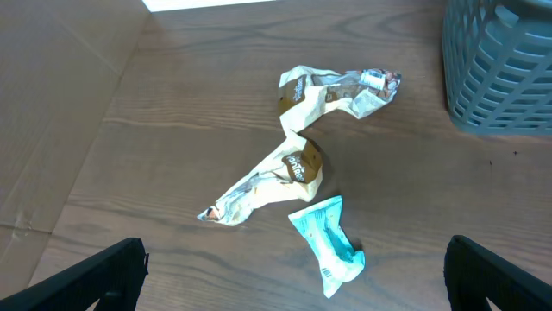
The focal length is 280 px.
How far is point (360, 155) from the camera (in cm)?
46.7
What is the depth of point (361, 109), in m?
0.460
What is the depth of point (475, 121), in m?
0.397
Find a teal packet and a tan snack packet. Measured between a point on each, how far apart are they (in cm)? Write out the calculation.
Teal packet: at (315, 220), depth ≈ 40.0 cm
Tan snack packet: at (285, 180), depth ≈ 43.3 cm
Offset in the image plane ≈ 7.0 cm
Depth offset = 43.3 - 40.0 = 3.3 cm
Straight-line distance = sqrt(offset in the image plane^2 + depth offset^2) = sqrt(7.0^2 + 3.3^2) = 7.7 cm
